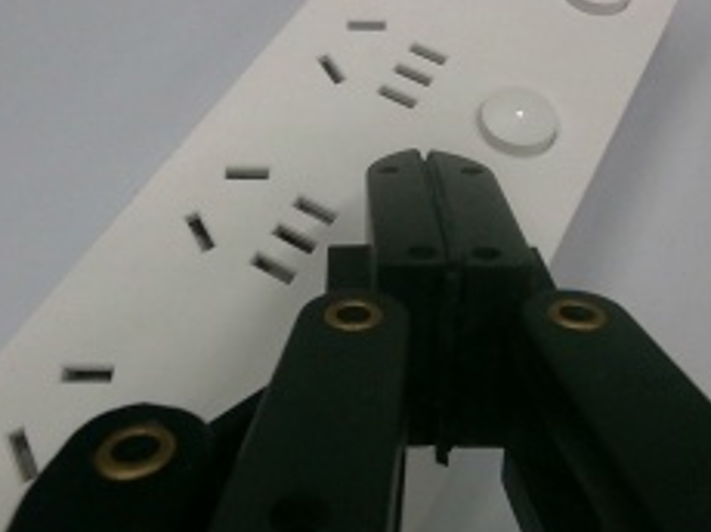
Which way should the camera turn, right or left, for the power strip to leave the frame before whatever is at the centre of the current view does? left
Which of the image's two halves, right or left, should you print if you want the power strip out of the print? left
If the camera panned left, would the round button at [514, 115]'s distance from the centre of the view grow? yes
